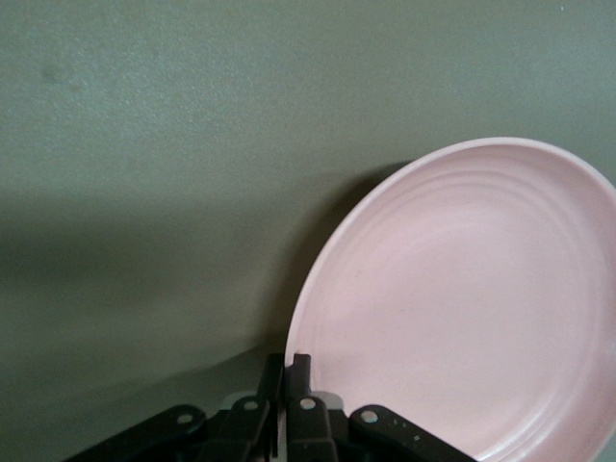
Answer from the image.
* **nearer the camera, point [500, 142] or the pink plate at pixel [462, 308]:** point [500, 142]
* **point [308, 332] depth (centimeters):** 15.6
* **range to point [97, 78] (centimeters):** 12.4
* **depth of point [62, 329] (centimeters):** 13.0
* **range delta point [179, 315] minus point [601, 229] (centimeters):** -3.4
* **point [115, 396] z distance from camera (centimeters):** 14.1
